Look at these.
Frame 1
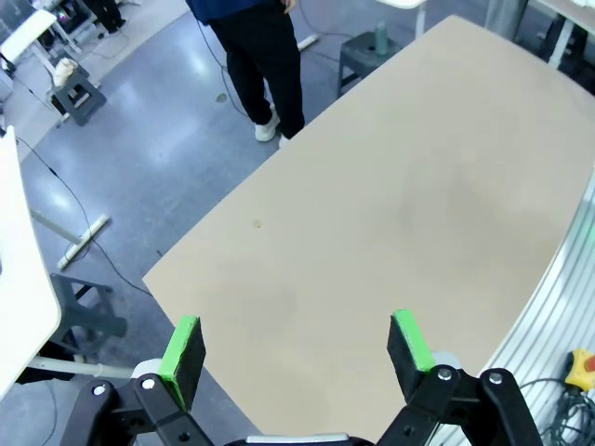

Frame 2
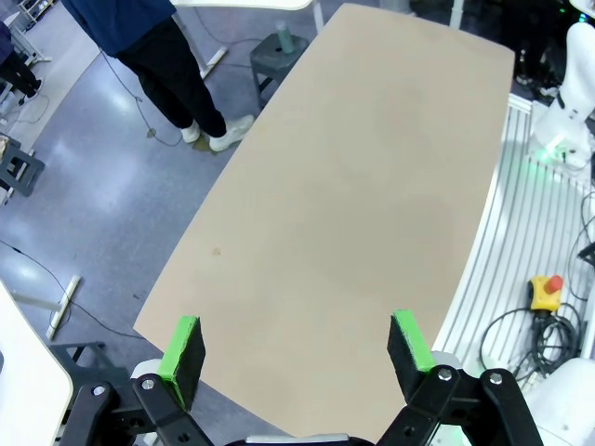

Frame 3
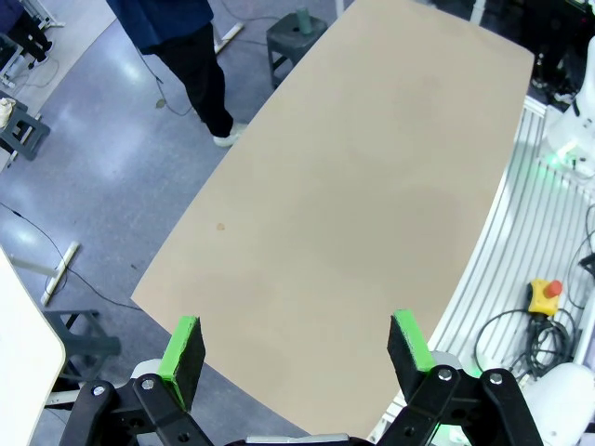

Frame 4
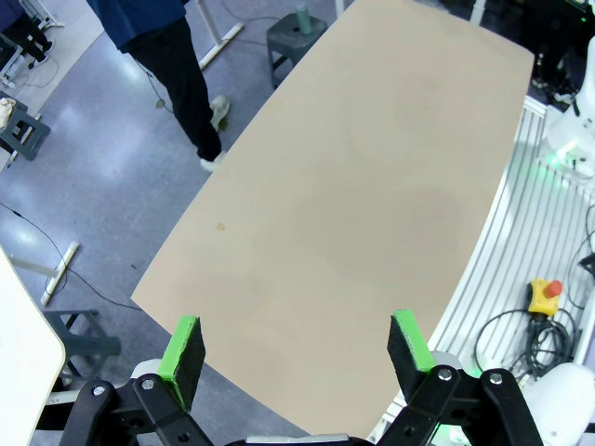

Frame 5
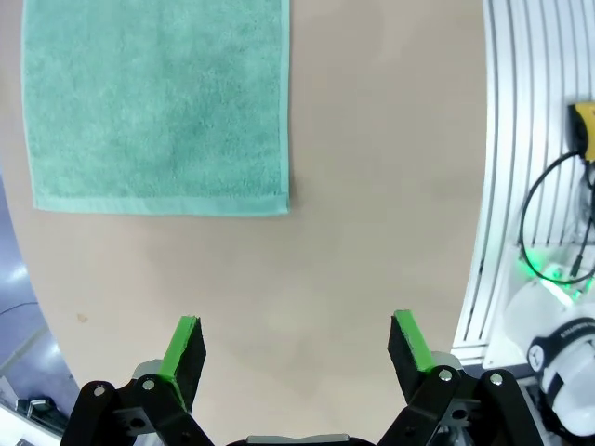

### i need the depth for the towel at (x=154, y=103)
about 0.290 m

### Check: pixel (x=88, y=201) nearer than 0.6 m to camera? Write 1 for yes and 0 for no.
1

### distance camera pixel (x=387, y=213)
about 0.303 m

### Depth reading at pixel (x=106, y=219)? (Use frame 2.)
about 1.955 m

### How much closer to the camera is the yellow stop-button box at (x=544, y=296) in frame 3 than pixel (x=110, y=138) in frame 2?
1.581 m

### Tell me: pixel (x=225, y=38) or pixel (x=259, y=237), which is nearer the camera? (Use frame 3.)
pixel (x=259, y=237)

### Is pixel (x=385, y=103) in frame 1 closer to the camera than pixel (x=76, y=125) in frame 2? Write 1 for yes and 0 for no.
1

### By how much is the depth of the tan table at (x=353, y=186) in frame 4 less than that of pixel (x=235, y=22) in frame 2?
1.718 m

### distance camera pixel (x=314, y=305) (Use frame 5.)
about 0.349 m

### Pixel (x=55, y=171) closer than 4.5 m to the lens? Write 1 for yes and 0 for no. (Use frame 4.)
1

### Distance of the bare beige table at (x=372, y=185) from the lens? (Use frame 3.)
about 0.713 m

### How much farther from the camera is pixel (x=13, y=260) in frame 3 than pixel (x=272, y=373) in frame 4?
0.784 m

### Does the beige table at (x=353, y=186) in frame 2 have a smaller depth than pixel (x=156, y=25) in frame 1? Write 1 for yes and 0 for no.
1

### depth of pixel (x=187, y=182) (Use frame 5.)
about 0.315 m

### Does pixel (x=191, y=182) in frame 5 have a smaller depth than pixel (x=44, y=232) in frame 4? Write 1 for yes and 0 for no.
1

